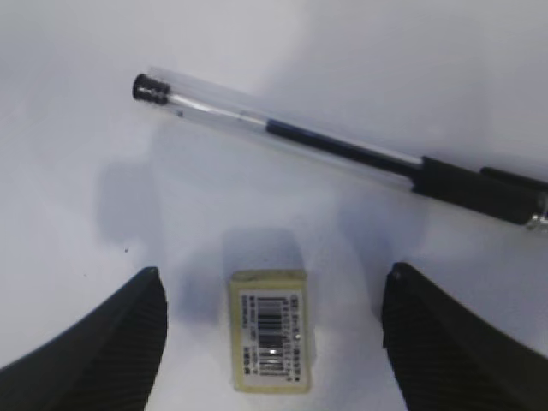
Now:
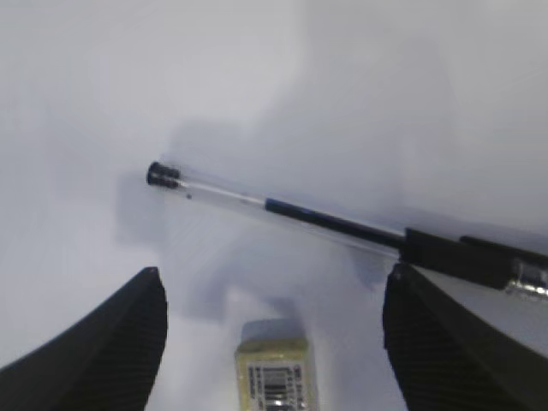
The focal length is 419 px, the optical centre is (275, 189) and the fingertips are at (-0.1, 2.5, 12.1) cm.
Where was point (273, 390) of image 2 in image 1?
[267, 320]
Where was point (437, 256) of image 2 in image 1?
[455, 187]
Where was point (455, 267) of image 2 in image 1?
[475, 200]
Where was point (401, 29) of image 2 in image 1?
out of view
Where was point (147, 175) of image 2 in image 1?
[133, 88]
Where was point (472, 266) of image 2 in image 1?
[493, 199]
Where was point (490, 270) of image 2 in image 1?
[511, 205]
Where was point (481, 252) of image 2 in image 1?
[505, 184]
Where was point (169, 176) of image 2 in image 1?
[157, 91]
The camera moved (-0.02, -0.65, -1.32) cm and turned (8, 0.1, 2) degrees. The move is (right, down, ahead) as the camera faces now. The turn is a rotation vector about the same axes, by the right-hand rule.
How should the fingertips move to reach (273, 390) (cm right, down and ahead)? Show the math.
In image 1: (267, 320)
Lens distortion: small
Without the rotation = (267, 320) rotated by (-8, -0.1, -2) degrees = (272, 388)
Shift in y = 388 - 390 = -2 px, too small to triangulate
Depth by eye ≈ 12.5 cm
Right of the camera = (x - centre x) · depth / focal length = (273 - 275) · 12.5 / 419 = -0.1 cm
Down from the camera = (y - centre y) · depth / focal length = (390 - 189) · 12.5 / 419 = 6.0 cm
From the fingertips = (right, down, depth) - fingertips = (-0.1, 6.0, 12.5) - (-0.1, 2.5, 12.1) = (0.0, 3.5, 0.4) cm
Is that point where the fingertips would close? no
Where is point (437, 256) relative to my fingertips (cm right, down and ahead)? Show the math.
In image 1: (455, 187)
Lens distortion: small
Without the rotation = (455, 187) rotated by (-8, -0.1, -2) degrees = (456, 239)
Shift in x = 456 - 437 = 19 px
Pixels from centre = 456 - 275 = 181 px
Depth = (focal length · move right - pixels from centre · move ahead) / shift = (419 · (-0.02) - 181 · (-1.32)) / 19 = (-8.38 - (-238.92)) / 19 = 230.54 / 19 = 12.1 cm
Right of the camera = (x - centre x) · depth / focal length = (437 - 275) · 12.1 / 419 = 4.7 cm
Down from the camera = (y - centre y) · depth / focal length = (256 - 189) · 12.1 / 419 = 1.9 cm
From the fingertips = (right, down, depth) - fingertips = (4.7, 1.9, 12.1) - (-0.1, 2.5, 12.1) = (4.8, -0.6, 0.0) cm
Is that point where the fingertips would close? maybe
